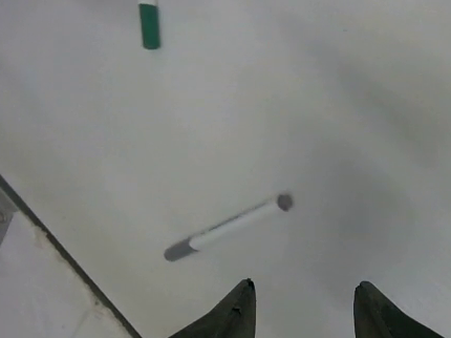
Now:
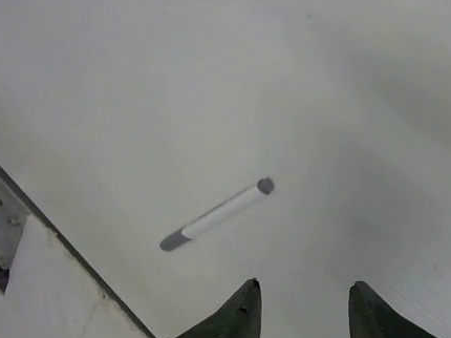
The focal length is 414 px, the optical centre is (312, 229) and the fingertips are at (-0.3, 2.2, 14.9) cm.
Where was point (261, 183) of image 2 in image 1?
[280, 199]
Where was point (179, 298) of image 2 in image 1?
[181, 310]
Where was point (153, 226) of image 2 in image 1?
[159, 234]
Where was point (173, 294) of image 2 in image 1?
[174, 306]
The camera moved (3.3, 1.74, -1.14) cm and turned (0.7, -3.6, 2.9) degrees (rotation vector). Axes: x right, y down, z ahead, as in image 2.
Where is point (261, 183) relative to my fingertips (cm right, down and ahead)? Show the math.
Match in image 1: (280, 199)
Lens distortion: small
With the camera's turn undone = (280, 199) rotated by (-0.7, 3.6, -2.9) degrees = (305, 205)
Shift in x = 305 - 261 = 44 px
Pixels from centre = 305 - 312 = -7 px
Depth = (focal length * move right - pixels from centre * move ahead) / shift = (414 * 3.3 - (-7) * (-1.14)) / 44 = (1366.2 - 7.98) / 44 = 1358.22 / 44 = 30.9 cm
Right of the camera = (x - centre x) * depth / focal length = (261 - 312) * 30.9 / 414 = -3.8 cm
Down from the camera = (y - centre y) * depth / focal length = (183 - 229) * 30.9 / 414 = -3.4 cm
Offset = (right, down, depth) - fingertips = (-3.8, -3.4, 30.9) - (-0.3, 2.2, 14.9) = (-3.5, -5.6, 16.0) cm
Would the fingertips close on that exact spot? no
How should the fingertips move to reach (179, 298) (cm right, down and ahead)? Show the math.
Match in image 1: (181, 310)
Lens distortion: small
With the camera's turn undone = (181, 310) rotated by (-0.7, 3.6, -2.9) degrees = (213, 320)
Shift in x = 213 - 179 = 34 px
Pixels from centre = 213 - 312 = -99 px
Depth = (focal length * move right - pixels from centre * move ahead) / shift = (414 * 3.3 - (-99) * (-1.14)) / 34 = (1366.2 - 112.86) / 34 = 1253.34 / 34 = 36.9 cm
Right of the camera = (x - centre x) * depth / focal length = (179 - 312) * 36.9 / 414 = -11.9 cm
Down from the camera = (y - centre y) * depth / focal length = (298 - 229) * 36.9 / 414 = 6.1 cm
Offset = (right, down, depth) - fingertips = (-11.9, 6.1, 36.9) - (-0.3, 2.2, 14.9) = (-11.6, 3.9, 22.0) cm
Would the fingertips close on that exact spot? no
